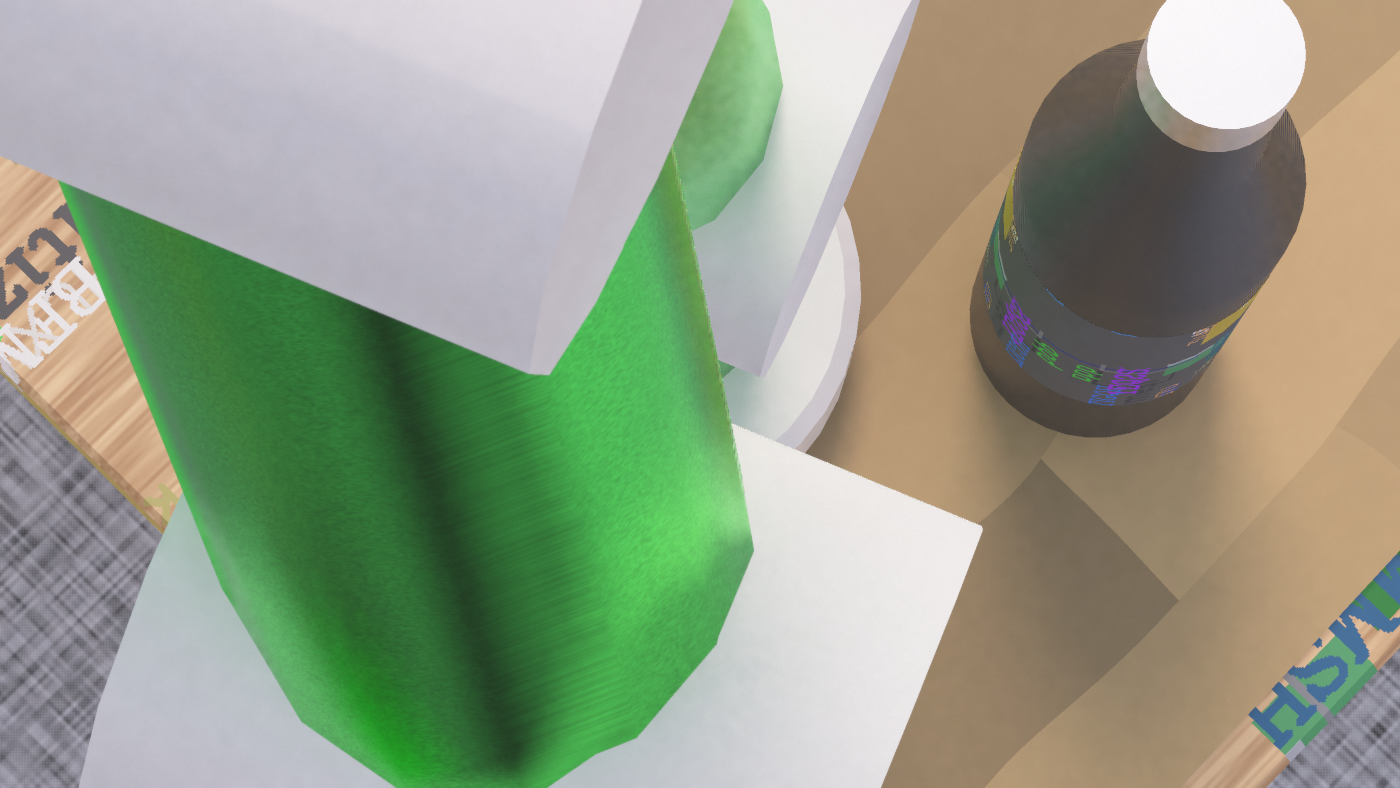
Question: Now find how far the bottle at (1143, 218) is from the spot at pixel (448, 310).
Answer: My estimate is 470 mm.

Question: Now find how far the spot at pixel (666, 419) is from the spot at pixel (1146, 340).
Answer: My estimate is 449 mm.

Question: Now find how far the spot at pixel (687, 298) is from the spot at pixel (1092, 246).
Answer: My estimate is 411 mm.

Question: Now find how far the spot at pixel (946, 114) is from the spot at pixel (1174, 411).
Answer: My estimate is 92 mm.

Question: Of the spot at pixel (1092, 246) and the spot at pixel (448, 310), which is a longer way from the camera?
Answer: The spot at pixel (1092, 246) is deeper.

